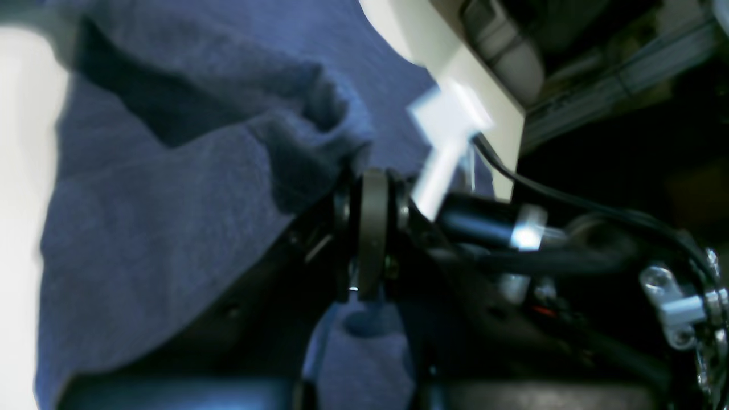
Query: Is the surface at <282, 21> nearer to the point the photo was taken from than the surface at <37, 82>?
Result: Nope
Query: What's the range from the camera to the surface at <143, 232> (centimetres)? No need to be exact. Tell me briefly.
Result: Estimated at 17 centimeters.
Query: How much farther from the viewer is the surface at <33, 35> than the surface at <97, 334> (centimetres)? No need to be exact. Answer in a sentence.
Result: The surface at <33, 35> is farther by 4 centimeters.
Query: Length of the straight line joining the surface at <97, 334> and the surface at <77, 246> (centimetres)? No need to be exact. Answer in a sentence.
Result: It comes to 5 centimeters.
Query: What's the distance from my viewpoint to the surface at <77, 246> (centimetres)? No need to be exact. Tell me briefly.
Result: 16 centimeters.
